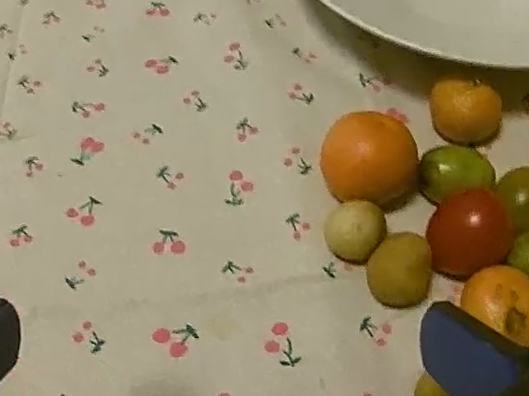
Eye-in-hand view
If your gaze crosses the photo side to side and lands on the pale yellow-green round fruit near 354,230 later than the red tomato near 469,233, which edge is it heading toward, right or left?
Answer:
Left.
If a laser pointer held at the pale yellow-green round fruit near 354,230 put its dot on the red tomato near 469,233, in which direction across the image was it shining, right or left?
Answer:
Right.
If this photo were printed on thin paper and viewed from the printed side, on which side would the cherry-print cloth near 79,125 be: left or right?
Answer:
Left.
